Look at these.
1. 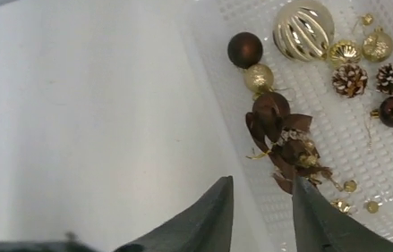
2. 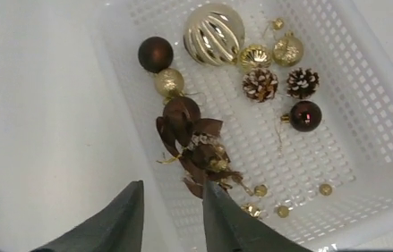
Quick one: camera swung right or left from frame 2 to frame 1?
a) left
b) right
a
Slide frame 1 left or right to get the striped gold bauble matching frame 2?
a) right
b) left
b
